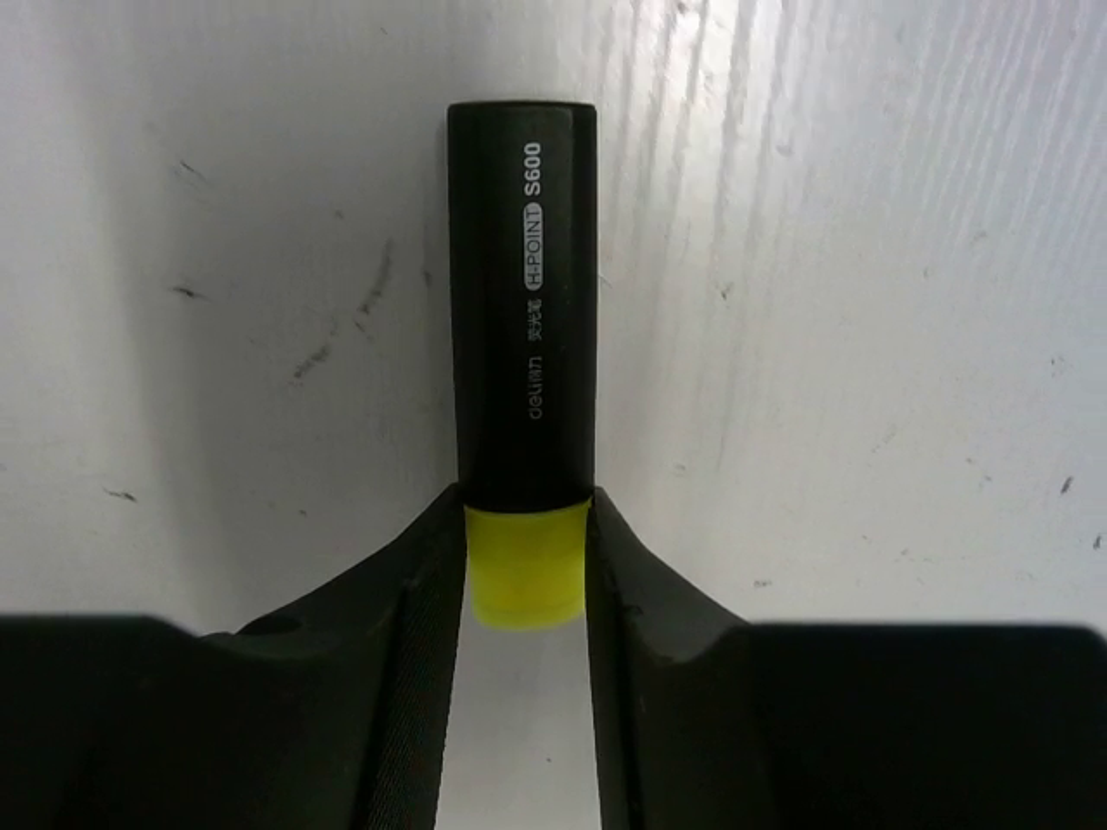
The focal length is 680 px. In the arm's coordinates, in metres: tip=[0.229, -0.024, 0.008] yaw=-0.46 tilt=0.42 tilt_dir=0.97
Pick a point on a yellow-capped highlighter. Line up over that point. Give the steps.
Yellow-capped highlighter: pixel (521, 154)
Where the gripper would land: (525, 500)
Gap right in the image ≈ 0.000 m
Gap up in the image ≈ 0.072 m
Image right, in the arm's axes = (cos(yaw), sin(yaw)) = (cos(-0.46), sin(-0.46)) = (0.896, -0.444)
Image up, in the arm's axes = (-sin(yaw), cos(yaw)) = (0.444, 0.896)
Move = gap right · image right + gap up · image up = 0.000 · (0.896, -0.444) + 0.072 · (0.444, 0.896) = (0.032, 0.065) m
Goal = tip + move = (0.229, -0.024) + (0.032, 0.065) = (0.261, 0.041) m
Distance to move = √(0.032² + 0.065²) = 0.072 m
Lined up already (within 0.02 m)? 0.072 ≥ 0.02, so no
